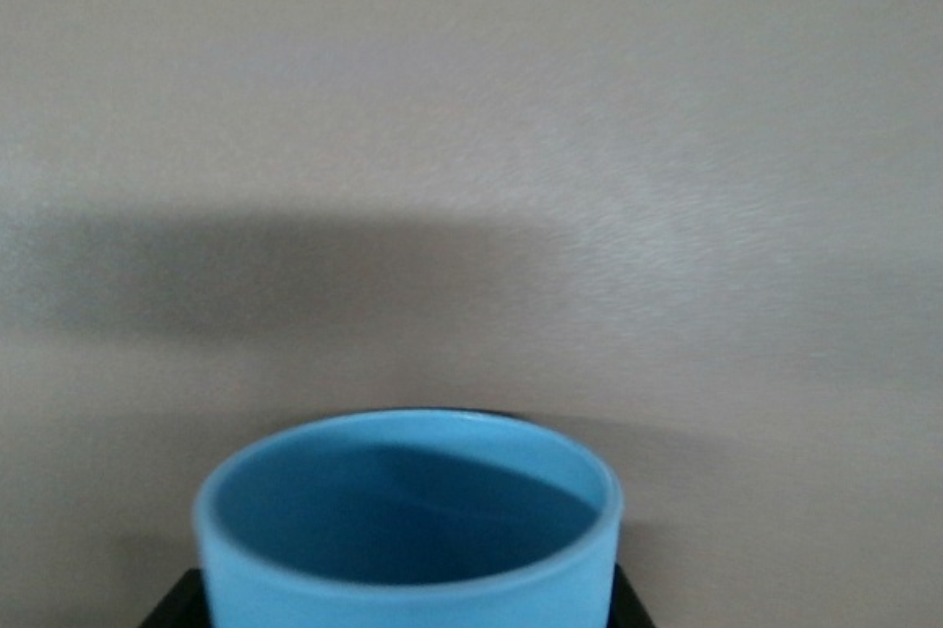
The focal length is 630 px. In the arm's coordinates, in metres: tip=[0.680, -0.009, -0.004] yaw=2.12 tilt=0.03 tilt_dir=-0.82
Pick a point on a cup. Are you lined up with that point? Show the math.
Cup: pixel (412, 566)
Going straight down, the gripper lands at: (406, 578)
Gap right in the image ≈ 0.002 m
Gap up in the image ≈ 0.006 m
Image right, in the arm's axes = (cos(yaw), sin(yaw)) = (cos(2.12), sin(2.12)) = (-0.522, 0.853)
Image up, in the arm's axes = (-sin(yaw), cos(yaw)) = (-0.853, -0.522)
Move = gap right * image right + gap up * image up = 0.002 * (-0.522, 0.853) + 0.006 * (-0.853, -0.522) = (-0.006, -0.001) m
Target = tip + move = (0.680, -0.009) + (-0.006, -0.001) = (0.674, -0.010) m
Distance to move = sqrt((-0.006)^2 + (-0.001)^2) = 0.006 m
Lined up (within 0.02 m)? 0.006 < 0.02, so yes
